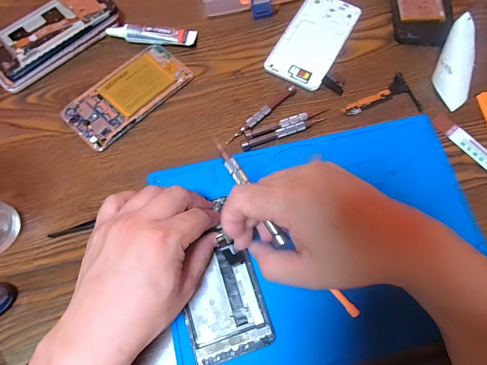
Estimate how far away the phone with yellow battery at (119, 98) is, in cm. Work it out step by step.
Edge pixels: (77, 134), (174, 56)
True span ≈ 14.3 cm
Apparent span = √((174 − 77)² + (134 − 56)²) = 124 px
Focal length ≈ 300 px
Depth = focal length × true span ÷ apparent span = 300 × 14.3 ÷ 124 = 34.6 cm
